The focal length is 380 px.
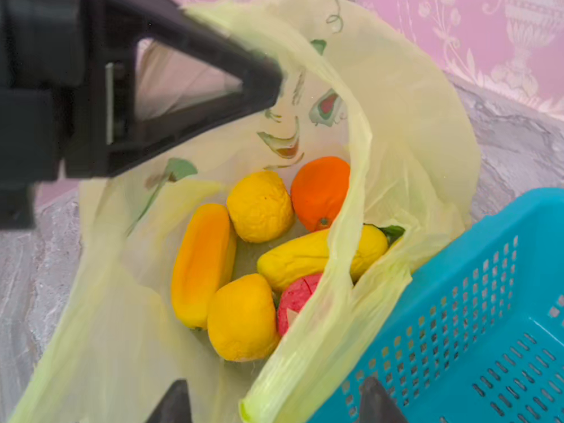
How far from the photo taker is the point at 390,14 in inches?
24.83

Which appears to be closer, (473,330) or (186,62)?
(186,62)

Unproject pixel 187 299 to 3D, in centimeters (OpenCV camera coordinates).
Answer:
(-8.3, 7.0, 33.6)

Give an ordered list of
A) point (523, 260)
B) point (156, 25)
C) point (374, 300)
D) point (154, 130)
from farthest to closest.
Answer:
point (523, 260), point (374, 300), point (154, 130), point (156, 25)

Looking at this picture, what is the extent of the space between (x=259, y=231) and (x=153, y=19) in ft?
0.92

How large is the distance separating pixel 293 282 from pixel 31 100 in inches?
10.21

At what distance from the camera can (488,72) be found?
54.7 cm

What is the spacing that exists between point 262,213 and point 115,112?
253 millimetres

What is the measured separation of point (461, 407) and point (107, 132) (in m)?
0.30

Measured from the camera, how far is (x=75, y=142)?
0.418 feet

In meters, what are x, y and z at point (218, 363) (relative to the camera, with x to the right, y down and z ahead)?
(-0.055, 0.122, 0.338)

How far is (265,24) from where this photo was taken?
0.15 metres

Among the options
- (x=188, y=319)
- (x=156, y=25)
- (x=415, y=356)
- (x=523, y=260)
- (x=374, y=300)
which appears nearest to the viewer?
(x=156, y=25)

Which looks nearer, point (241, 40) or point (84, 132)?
point (84, 132)

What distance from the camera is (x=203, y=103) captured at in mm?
156

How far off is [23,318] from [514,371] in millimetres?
453

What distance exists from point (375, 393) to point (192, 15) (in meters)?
0.13

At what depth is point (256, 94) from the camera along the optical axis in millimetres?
158

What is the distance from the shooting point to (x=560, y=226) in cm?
28.4

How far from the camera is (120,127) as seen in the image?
0.14m

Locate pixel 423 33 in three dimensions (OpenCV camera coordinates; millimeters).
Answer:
(226, -270, 601)

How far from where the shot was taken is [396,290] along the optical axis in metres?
0.23

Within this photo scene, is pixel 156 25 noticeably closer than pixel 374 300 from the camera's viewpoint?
Yes
